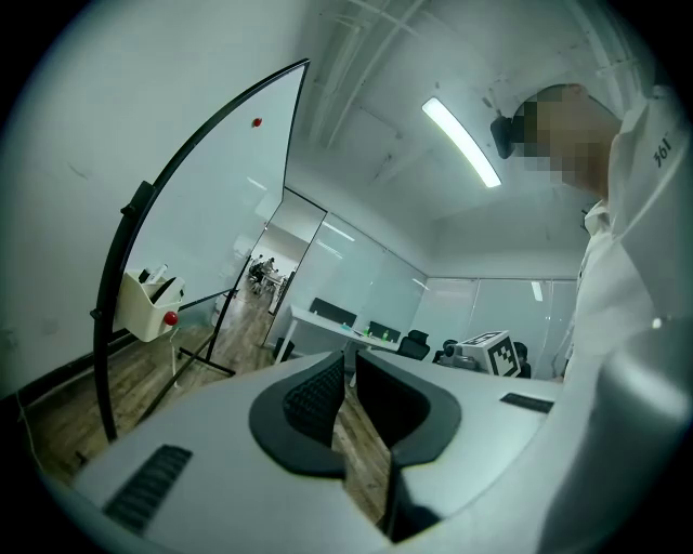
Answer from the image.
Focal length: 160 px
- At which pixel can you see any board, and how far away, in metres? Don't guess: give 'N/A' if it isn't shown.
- <217, 206>, 0.44 meters
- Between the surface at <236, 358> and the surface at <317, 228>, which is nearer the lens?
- The surface at <236, 358>.
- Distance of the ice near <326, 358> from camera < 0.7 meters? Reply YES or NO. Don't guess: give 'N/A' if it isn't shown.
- N/A
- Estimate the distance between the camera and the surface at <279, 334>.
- Roughly 2.29 meters.
